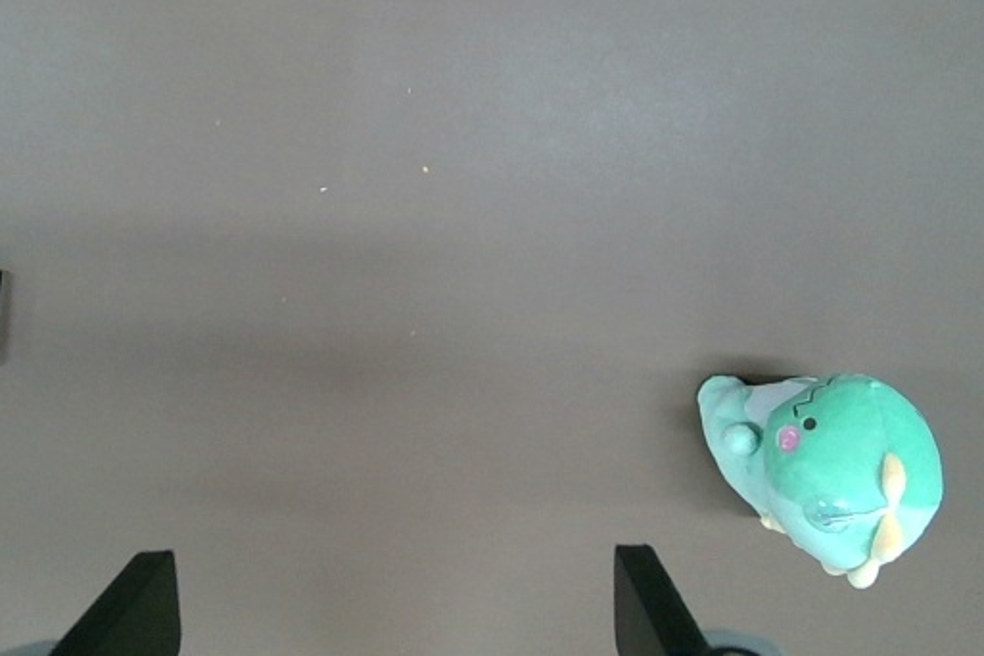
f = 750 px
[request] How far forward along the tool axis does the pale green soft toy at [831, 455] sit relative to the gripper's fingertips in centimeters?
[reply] 27.9 cm
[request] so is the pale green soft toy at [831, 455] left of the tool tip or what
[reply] No
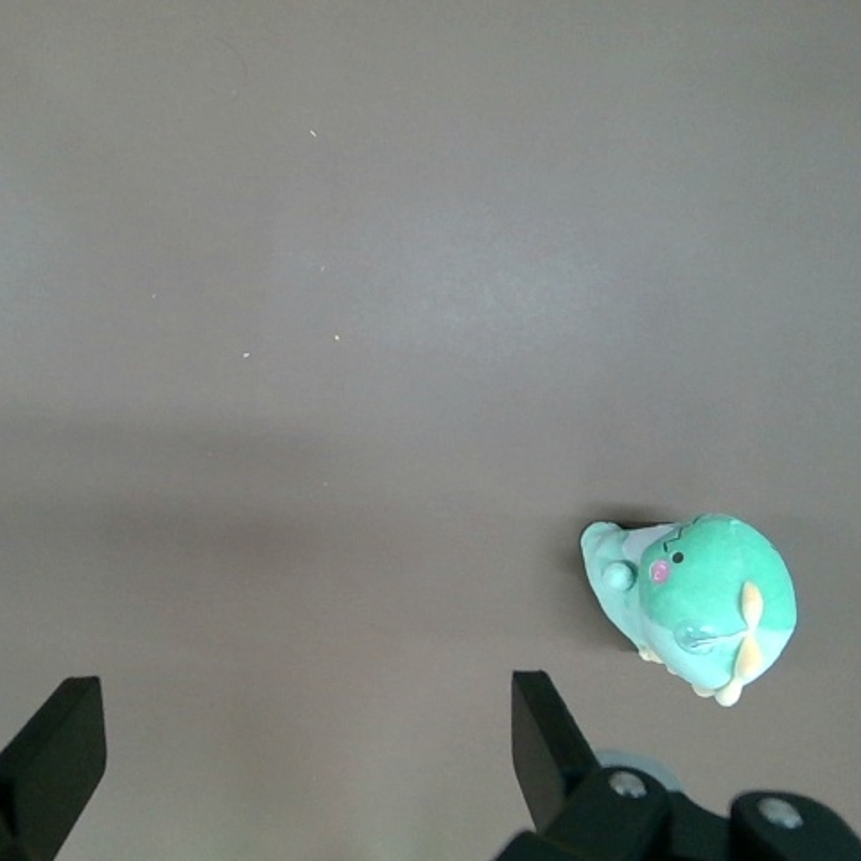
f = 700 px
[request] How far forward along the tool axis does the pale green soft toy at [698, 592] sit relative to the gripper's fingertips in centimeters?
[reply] 30.1 cm
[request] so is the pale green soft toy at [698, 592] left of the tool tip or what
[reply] No
